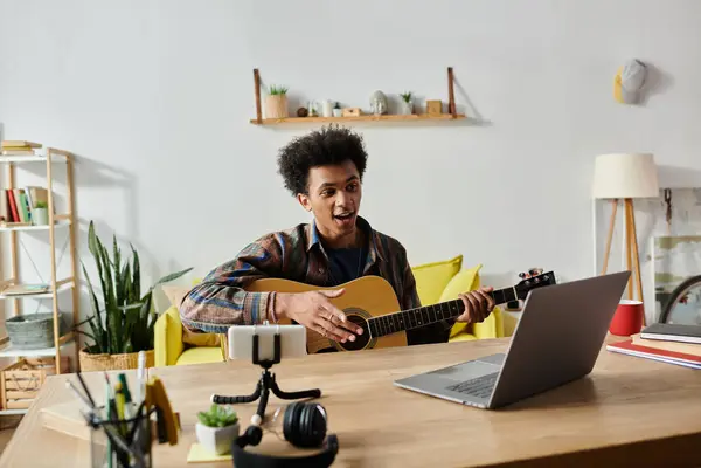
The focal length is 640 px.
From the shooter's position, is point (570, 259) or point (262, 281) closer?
point (262, 281)

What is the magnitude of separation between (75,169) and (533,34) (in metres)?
2.78

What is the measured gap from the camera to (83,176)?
3.60 metres

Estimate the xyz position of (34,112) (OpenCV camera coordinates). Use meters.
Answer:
(-1.75, -0.67, 3.57)

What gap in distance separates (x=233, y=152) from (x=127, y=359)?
1265mm

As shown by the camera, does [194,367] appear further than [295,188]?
No

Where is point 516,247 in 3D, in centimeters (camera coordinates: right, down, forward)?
(101, 8, 391)

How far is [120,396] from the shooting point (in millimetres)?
785

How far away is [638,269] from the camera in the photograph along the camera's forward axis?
384 cm

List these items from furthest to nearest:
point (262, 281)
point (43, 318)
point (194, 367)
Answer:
point (43, 318) > point (262, 281) > point (194, 367)

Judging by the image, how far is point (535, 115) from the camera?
3.89 metres

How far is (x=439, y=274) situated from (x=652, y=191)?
51.3 inches

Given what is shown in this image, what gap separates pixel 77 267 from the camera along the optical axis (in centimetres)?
363

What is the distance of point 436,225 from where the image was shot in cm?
384

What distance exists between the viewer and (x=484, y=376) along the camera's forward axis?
1255mm

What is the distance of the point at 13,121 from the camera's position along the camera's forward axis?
3564mm

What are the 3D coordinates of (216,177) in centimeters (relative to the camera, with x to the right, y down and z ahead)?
(-76, -32, 368)

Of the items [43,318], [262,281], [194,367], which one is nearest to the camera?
[194,367]

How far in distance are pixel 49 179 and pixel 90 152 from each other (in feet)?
1.45

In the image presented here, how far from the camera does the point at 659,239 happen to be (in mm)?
4035

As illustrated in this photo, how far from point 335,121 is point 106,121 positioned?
1283 millimetres

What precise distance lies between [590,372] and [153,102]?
118 inches

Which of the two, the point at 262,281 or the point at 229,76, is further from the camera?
the point at 229,76
